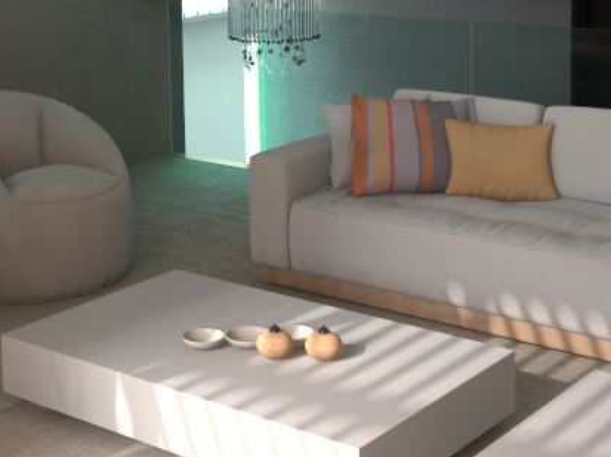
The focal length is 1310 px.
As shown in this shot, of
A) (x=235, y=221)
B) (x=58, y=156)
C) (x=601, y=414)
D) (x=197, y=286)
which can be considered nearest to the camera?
(x=601, y=414)

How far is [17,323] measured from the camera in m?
5.33

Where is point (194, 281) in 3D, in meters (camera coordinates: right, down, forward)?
(-0.42, 0.20, 5.03)

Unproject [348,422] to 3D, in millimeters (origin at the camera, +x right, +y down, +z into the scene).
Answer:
(114, 531, 3835)

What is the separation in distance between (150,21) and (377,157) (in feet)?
9.39

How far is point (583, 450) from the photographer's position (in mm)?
3682

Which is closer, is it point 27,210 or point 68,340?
point 68,340

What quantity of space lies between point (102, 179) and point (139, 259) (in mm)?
563

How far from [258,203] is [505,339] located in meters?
1.19

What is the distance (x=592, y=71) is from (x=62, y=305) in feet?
9.23

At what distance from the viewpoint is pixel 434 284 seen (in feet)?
17.2

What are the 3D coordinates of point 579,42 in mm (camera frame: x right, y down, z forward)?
(1341, -913, 6495)

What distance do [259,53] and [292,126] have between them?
0.47 meters

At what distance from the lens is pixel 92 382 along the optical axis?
13.9 feet

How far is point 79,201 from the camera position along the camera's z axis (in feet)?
18.2

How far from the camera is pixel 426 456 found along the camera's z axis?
13.1ft

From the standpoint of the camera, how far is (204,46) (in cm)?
790

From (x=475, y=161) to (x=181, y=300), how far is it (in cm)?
150

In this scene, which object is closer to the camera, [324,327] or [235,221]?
[324,327]

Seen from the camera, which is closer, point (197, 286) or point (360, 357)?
point (360, 357)

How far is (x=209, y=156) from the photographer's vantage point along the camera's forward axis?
8.08 meters

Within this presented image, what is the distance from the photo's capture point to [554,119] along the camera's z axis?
565 cm

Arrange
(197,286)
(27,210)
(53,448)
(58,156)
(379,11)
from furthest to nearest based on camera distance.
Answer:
(379,11)
(58,156)
(27,210)
(197,286)
(53,448)
